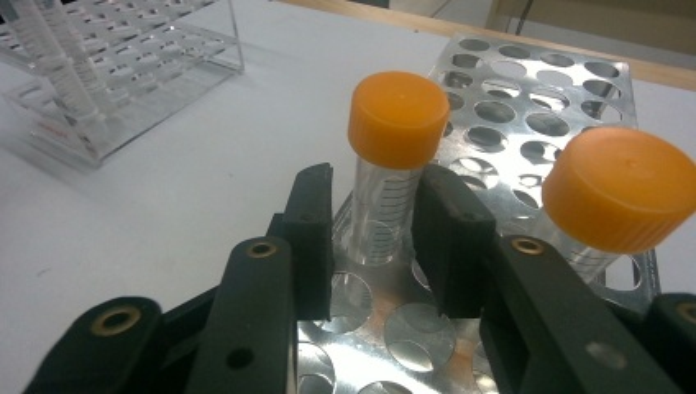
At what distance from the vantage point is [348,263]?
10.0 centimetres

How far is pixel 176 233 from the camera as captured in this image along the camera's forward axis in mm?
208

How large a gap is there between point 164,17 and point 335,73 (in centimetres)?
14.7

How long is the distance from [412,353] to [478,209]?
37 millimetres

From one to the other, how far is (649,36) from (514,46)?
138.2cm

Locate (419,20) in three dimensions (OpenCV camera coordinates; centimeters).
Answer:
(9.5, -23.4, 47.1)

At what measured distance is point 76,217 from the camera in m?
0.21

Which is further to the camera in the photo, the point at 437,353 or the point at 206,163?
the point at 206,163

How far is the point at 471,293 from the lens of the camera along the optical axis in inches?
3.11

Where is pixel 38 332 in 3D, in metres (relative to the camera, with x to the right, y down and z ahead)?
(-0.146, 0.064, 0.168)

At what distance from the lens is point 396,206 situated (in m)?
0.09

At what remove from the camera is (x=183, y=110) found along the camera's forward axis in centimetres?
29.0

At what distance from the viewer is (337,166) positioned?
0.25 m

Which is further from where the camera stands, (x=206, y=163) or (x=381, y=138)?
(x=206, y=163)

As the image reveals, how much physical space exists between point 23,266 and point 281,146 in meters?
0.16

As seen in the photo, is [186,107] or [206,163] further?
[186,107]

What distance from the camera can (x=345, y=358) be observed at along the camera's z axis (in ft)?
0.28

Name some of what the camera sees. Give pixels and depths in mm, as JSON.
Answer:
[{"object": "orange-capped tube", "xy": [393, 168], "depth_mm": 71}, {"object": "metal rack", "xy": [534, 107], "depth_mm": 170}]
